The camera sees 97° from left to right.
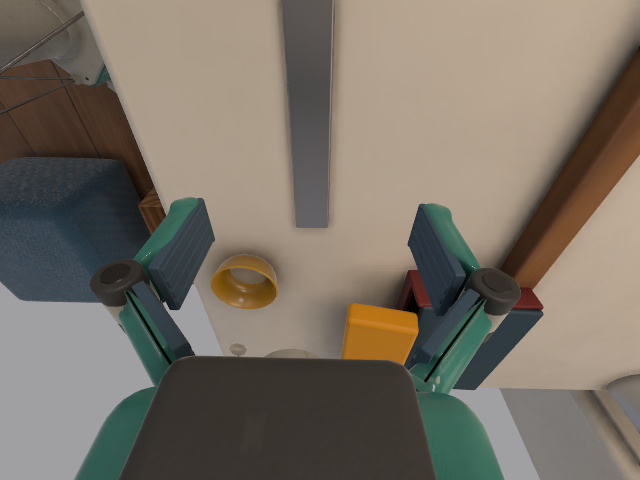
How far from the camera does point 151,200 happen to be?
1.106 metres

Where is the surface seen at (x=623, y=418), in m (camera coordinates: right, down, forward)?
(0.565, 0.333, 0.529)

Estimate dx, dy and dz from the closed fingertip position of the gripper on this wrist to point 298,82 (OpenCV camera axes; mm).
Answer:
(-10, -93, 47)

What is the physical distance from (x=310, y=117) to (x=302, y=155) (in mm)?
29

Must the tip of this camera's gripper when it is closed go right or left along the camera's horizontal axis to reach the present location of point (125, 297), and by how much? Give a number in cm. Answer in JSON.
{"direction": "left", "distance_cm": 5.7}

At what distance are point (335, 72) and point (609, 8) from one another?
0.158 m

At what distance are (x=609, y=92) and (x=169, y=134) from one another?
30.7 cm

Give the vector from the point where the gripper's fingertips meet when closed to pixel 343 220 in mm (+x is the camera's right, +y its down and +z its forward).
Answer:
(26, -9, 125)

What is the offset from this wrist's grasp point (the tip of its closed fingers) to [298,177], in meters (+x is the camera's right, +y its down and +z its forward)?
(-0.013, -0.041, 0.092)

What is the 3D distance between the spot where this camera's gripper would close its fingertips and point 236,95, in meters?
0.119

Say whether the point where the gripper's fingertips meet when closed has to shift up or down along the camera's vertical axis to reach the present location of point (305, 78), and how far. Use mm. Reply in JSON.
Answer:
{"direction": "up", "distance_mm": 94}

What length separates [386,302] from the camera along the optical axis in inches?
13.39

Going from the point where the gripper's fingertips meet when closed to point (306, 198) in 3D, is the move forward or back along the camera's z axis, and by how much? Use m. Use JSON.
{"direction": "forward", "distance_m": 0.104}

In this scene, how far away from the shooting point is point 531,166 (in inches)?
8.85

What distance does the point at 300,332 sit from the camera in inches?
15.16

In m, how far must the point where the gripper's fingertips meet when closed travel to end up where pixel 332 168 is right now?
0.104

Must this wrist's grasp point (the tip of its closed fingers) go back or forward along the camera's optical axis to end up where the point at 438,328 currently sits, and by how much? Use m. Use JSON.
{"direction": "back", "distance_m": 0.057}

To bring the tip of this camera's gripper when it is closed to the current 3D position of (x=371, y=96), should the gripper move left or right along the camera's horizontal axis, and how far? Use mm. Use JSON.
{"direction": "right", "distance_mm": 39}

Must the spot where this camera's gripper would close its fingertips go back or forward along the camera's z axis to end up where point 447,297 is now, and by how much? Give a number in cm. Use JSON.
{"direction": "back", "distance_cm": 3.4}

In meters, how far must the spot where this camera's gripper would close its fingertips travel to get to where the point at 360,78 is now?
0.113
